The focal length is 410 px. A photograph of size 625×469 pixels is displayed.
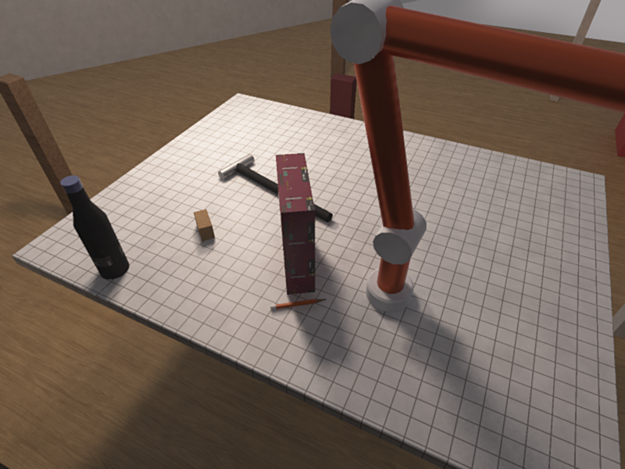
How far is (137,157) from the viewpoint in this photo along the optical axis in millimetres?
2498

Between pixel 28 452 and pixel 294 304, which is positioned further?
pixel 28 452

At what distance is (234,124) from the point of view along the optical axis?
1.315m

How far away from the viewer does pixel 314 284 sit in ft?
2.641

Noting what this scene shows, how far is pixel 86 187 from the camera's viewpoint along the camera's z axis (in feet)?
7.488

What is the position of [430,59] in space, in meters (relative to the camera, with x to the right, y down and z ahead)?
(0.140, -0.206, 0.481)

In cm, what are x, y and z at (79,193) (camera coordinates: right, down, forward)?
(-41.1, -7.2, 71.8)

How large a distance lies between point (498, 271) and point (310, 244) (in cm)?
42.3

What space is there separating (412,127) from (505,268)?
2057 mm

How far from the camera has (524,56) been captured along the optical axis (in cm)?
43.1

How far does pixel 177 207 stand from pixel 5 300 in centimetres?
123.6

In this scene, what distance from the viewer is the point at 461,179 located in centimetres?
109.6

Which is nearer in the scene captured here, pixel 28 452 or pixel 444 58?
pixel 444 58

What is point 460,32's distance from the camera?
453 millimetres

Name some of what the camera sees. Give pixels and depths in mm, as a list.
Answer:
- pencil [295, 303]: 790 mm
- bottle [95, 231]: 761 mm
- box [296, 222]: 686 mm

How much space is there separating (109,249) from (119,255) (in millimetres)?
31

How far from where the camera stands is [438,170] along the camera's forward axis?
44.30 inches

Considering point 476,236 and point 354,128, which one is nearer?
point 476,236
